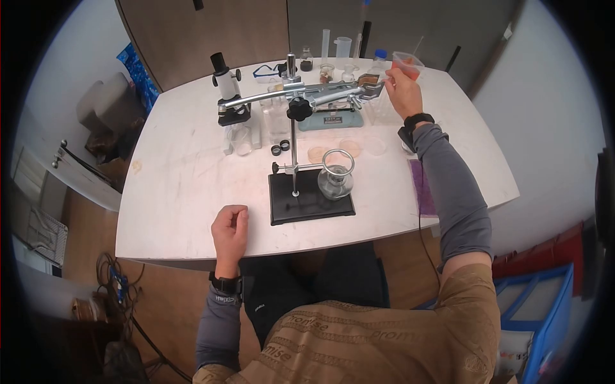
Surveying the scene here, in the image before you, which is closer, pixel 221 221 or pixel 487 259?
pixel 487 259

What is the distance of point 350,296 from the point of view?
55.3cm

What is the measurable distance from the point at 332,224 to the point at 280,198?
187 millimetres

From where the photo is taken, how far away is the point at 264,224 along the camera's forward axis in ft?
1.45

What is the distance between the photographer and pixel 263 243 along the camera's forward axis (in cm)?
42.8

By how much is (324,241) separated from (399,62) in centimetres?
70.9

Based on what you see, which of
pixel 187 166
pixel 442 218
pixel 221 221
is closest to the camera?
pixel 442 218

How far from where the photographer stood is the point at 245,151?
1.691 ft

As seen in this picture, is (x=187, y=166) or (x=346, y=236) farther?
(x=187, y=166)

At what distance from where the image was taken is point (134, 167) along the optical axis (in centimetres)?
51.7

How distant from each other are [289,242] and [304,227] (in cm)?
4.8

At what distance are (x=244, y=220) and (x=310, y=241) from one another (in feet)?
0.50

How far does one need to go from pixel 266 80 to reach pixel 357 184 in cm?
51.7

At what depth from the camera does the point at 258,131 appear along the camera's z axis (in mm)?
520

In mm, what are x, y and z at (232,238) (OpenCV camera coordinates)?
(-157, 80, 364)

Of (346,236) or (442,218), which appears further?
(346,236)

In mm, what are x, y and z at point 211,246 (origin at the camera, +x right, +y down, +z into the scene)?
(-242, 117, 421)

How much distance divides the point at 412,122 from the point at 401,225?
24.8cm

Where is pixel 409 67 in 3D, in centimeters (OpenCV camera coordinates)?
(39.2, -52.2, 58.2)

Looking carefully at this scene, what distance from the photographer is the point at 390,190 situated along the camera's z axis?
1.568 feet

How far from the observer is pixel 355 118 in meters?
0.54

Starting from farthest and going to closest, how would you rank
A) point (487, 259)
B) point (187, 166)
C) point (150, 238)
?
point (187, 166) → point (150, 238) → point (487, 259)

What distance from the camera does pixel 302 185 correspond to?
1.661ft
